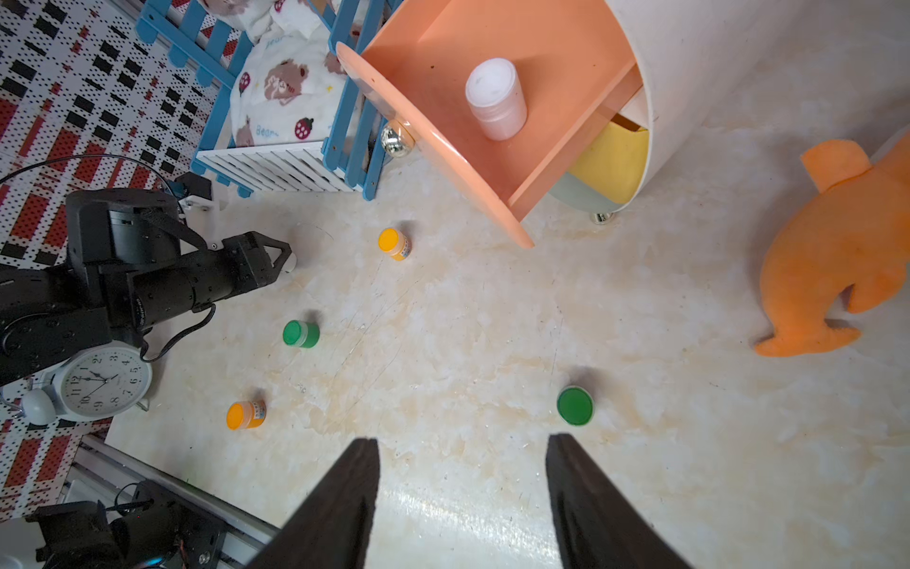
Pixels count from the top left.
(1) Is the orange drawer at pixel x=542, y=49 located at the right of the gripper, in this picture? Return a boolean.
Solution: True
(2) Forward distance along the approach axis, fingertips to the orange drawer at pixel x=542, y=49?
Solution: 208 millimetres.
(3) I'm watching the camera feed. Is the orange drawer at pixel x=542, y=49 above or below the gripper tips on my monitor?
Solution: Above.
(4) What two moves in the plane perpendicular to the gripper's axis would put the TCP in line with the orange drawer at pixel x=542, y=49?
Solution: 57 millimetres to the right; 123 millimetres up.
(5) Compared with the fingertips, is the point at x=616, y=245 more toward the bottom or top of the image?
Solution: Top.
